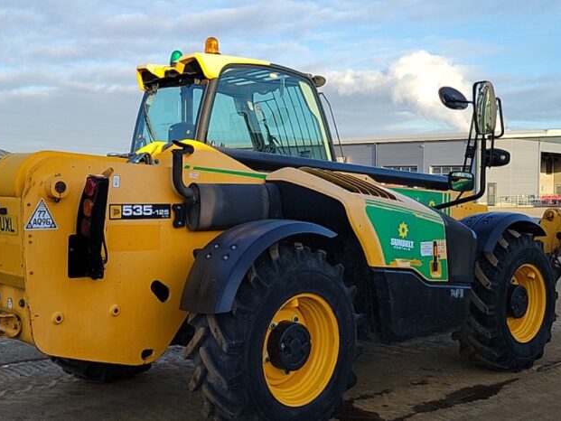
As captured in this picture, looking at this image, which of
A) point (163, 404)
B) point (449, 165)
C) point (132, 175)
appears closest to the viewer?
point (132, 175)

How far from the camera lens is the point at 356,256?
4812 mm

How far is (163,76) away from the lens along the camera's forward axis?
5070mm

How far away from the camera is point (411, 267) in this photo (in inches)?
192

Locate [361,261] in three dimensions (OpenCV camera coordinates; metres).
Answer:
(0.55, 0.34, 4.78)

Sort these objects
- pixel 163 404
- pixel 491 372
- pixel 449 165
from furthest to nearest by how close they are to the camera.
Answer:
pixel 449 165 > pixel 491 372 > pixel 163 404

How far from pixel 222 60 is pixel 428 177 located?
2500 mm

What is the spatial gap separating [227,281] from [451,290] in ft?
6.82

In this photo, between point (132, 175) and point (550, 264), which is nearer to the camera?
point (132, 175)

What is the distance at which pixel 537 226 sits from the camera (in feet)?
20.5

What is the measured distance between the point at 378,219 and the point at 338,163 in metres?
0.91

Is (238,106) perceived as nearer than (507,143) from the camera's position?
Yes

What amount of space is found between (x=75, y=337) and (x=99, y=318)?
0.54 feet

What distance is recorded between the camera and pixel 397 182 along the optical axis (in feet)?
20.0

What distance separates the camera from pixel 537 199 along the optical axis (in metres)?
54.6

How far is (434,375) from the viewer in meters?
5.77

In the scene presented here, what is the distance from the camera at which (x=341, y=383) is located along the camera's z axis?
4.41 m

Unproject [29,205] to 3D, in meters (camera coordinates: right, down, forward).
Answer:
(-1.32, -0.03, 3.66)

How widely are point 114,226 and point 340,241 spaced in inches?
64.6

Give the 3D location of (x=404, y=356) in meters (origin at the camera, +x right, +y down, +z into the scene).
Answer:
(1.11, 1.31, 6.38)

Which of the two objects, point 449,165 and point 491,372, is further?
point 449,165

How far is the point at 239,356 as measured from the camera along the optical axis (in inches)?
151

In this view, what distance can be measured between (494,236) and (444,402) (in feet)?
4.79
